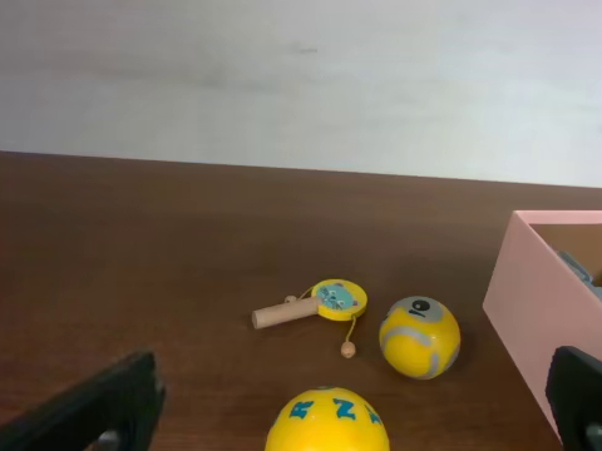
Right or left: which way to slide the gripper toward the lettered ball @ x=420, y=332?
Right, as far as I can tell.
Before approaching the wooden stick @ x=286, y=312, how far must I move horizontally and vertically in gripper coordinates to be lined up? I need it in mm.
In the end effector's frame, pointing the fingers straight at the wooden stick @ x=286, y=312 calls for a shift of 58 mm to the left and 136 mm down.
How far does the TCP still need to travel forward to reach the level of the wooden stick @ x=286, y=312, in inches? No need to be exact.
Roughly 8 in.
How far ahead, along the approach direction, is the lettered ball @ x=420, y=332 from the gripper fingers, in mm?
Estimated 143 mm.
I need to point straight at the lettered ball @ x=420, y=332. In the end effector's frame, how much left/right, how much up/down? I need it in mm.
Move the gripper 42 mm to the right and 111 mm down.
